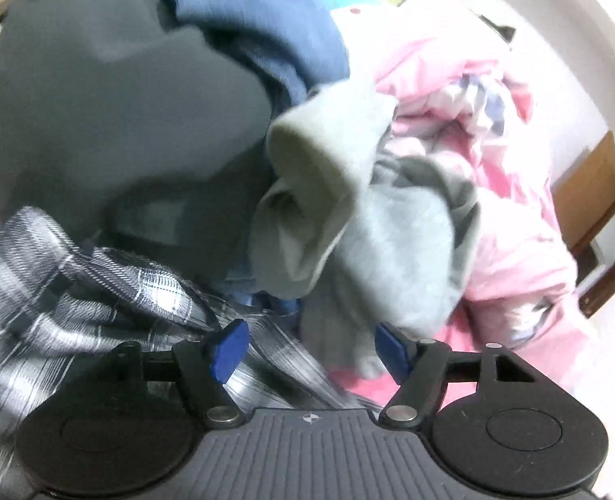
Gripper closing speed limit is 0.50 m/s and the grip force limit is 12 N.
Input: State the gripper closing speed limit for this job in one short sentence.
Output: The gripper closing speed limit is 0.50 m/s.
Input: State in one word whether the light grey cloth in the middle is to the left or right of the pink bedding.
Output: Left
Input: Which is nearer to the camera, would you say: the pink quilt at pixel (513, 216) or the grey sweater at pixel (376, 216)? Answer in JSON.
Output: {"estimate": "grey sweater"}
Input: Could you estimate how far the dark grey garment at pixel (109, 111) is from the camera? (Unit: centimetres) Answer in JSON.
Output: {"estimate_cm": 9.7}
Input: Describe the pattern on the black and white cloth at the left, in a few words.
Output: Plaid checks
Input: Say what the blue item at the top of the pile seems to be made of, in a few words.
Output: Denim fabric
